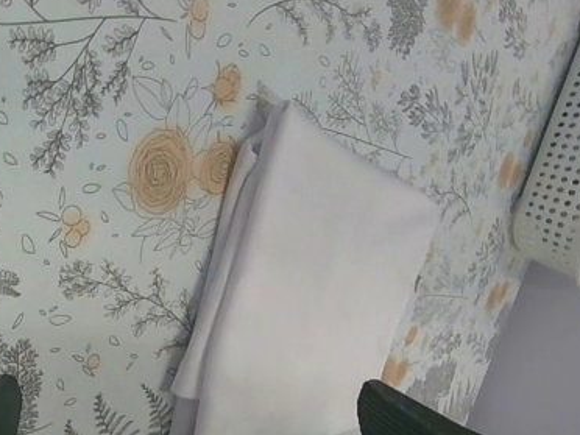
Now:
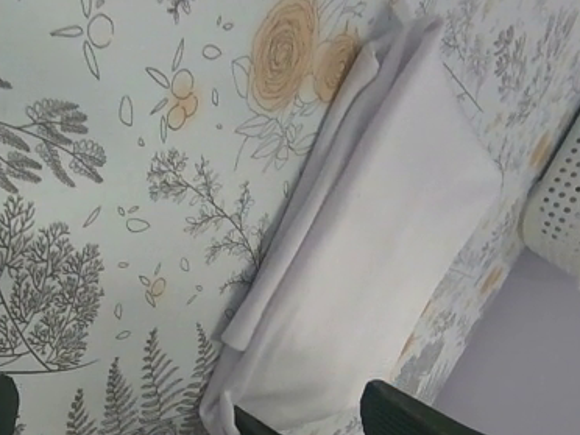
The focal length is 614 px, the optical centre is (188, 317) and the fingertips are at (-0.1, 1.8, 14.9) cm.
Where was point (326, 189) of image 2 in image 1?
[231, 255]
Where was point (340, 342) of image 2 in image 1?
[296, 375]
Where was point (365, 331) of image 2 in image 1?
[320, 367]
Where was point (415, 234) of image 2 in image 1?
[349, 272]
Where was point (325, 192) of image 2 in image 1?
[231, 258]
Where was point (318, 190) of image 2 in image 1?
[225, 258]
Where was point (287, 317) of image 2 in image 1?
[228, 362]
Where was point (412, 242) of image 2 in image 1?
[346, 285]
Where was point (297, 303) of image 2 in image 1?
[233, 349]
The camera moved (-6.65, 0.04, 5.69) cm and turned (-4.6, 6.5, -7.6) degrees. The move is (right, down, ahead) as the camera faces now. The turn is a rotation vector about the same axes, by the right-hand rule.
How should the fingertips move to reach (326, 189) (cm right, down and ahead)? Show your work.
Match in image 1: (231, 255)
Lens distortion: small
Corrected for the turn = (231, 255) rotated by (4.6, -6.5, 7.6) degrees = (173, 207)
Shift in x = 173 − 326 = -153 px
Pixels from centre = 173 − 188 = -15 px
Depth = (focal length × move right − pixels from centre × move ahead) / shift = (614 × (-6.65) − (-15) × 5.69) / (-153) = (-4083.1 − (-85.35)) / (-153) = -3997.75 / (-153) = 26.1 cm
Right of the camera = (x − centre x) × depth / focal length = (326 − 188) × 26.1 / 614 = 5.9 cm
Down from the camera = (y − centre y) × depth / focal length = (189 − 317) × 26.1 / 614 = -5.4 cm
From the fingertips = (right, down, depth) − fingertips = (5.9, -5.4, 26.1) − (-0.1, 1.8, 14.9) = (6.0, -7.2, 11.2) cm
Would the fingertips close on that exact spot? no
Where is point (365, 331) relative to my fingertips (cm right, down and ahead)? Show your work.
Match in image 1: (320, 367)
Lens distortion: small
Corrected for the turn = (320, 367) rotated by (4.6, -6.5, 7.6) degrees = (244, 329)
Shift in x = 244 − 365 = -121 px
Pixels from centre = 244 − 188 = 56 px
Depth = (focal length × move right − pixels from centre × move ahead) / shift = (614 × (-6.65) − 56 × 5.69) / (-121) = (-4083.1 − 318.64) / (-121) = -4401.74 / (-121) = 36.4 cm
Right of the camera = (x − centre x) × depth / focal length = (365 − 188) × 36.4 / 614 = 10.5 cm
Down from the camera = (y − centre y) × depth / focal length = (331 − 317) × 36.4 / 614 = 0.8 cm
From the fingertips = (right, down, depth) − fingertips = (10.5, 0.8, 36.4) − (-0.1, 1.8, 14.9) = (10.6, -1.0, 21.5) cm
Would the fingertips close on that exact spot? no
